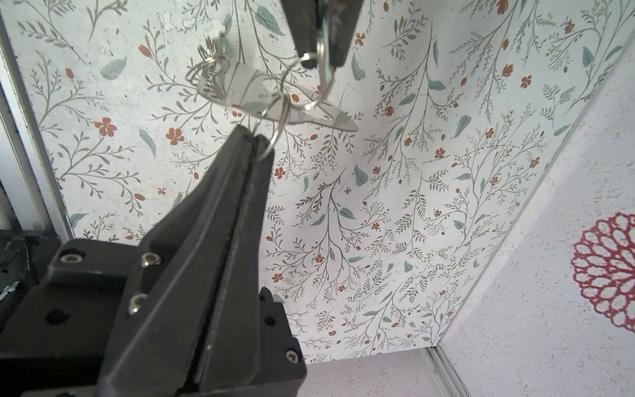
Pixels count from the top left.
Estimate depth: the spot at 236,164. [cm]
Close to 8.1 cm.
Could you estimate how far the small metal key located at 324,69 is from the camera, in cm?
8.7 cm.
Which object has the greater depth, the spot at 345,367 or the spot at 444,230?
The spot at 345,367 is farther.
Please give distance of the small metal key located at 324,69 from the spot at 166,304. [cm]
I'd say 8.4 cm.
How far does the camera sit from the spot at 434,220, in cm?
About 44.8 cm from the camera.
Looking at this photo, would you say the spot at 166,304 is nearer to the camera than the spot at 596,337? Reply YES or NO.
YES
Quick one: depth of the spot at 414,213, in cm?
The camera is 42.9 cm from the spot at 414,213.
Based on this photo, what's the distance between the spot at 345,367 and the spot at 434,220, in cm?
They're about 45.1 cm apart.
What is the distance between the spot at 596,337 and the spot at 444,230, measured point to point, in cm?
Estimated: 28.4 cm.
